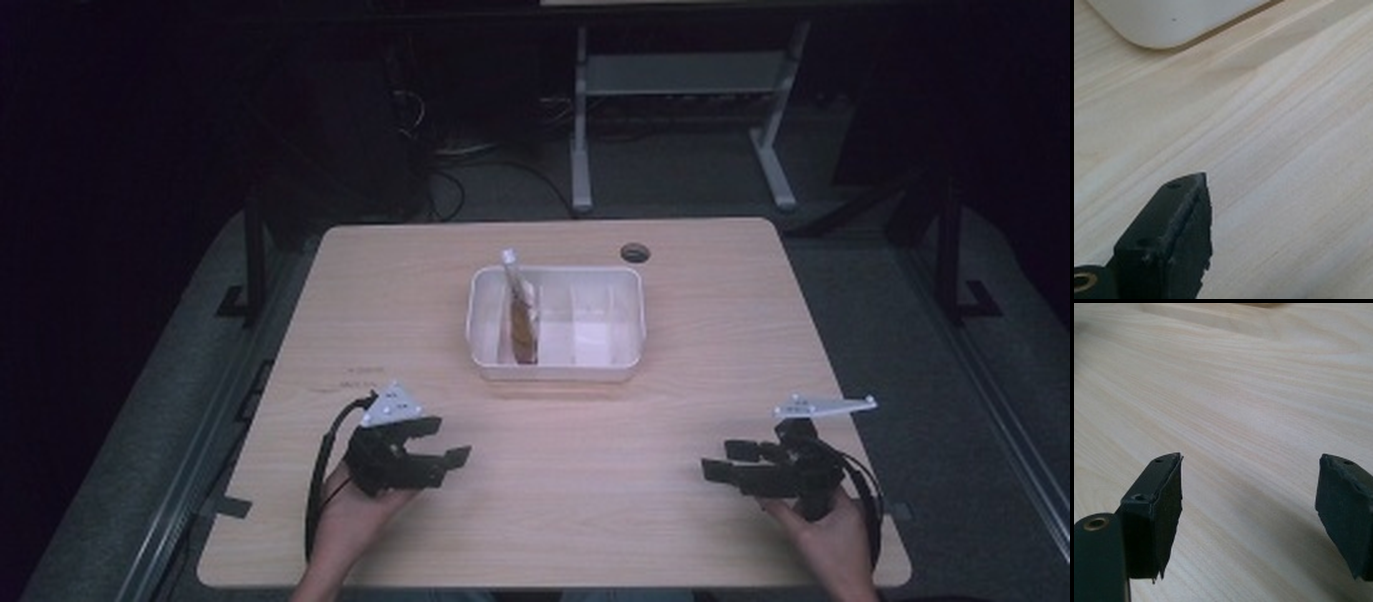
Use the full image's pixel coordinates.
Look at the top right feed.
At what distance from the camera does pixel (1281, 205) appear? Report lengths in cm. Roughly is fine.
About 16 cm from the camera.

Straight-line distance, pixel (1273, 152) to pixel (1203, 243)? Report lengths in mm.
Looks like 84 mm.

